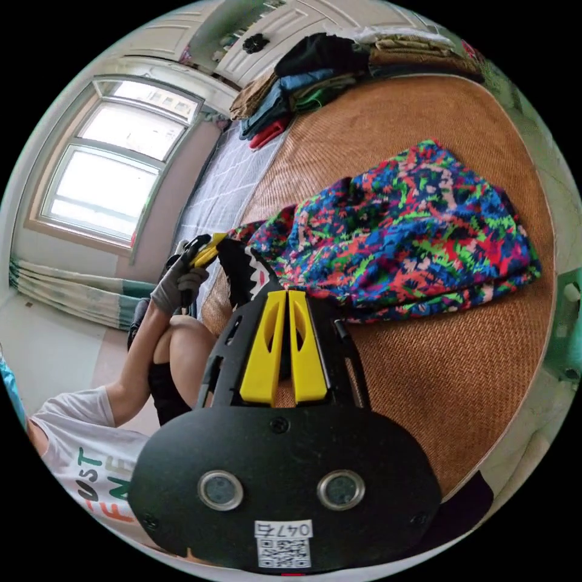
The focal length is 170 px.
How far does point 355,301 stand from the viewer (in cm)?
21.4

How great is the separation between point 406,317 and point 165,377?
1.646 ft

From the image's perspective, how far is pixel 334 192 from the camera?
10.17 inches

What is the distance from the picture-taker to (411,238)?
0.562 feet

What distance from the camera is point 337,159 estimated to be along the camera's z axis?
1.043 feet

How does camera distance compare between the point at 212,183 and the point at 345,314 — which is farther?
the point at 212,183

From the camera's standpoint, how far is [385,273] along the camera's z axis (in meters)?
0.20

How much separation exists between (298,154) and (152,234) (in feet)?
7.05

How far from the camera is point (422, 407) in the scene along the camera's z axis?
0.14 m

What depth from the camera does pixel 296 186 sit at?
0.40 meters

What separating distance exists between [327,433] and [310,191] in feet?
1.41

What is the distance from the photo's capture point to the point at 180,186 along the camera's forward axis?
1620 mm

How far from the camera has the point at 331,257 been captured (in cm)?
24.7

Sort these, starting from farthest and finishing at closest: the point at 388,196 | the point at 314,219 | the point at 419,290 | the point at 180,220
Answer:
the point at 180,220 → the point at 314,219 → the point at 388,196 → the point at 419,290

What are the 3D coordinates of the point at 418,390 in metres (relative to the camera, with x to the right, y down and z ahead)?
(0.152, 0.115, 0.155)

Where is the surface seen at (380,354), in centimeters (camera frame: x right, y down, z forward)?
(11.5, 7.6, 19.9)

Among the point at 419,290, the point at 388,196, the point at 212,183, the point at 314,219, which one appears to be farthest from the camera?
the point at 212,183

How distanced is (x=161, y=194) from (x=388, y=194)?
244.8 centimetres

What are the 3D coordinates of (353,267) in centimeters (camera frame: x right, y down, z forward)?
(8.3, -4.0, 22.6)

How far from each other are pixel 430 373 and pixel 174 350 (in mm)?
490

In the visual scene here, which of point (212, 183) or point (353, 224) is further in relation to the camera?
point (212, 183)

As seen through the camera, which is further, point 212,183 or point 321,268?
point 212,183

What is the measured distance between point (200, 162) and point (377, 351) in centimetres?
268.7
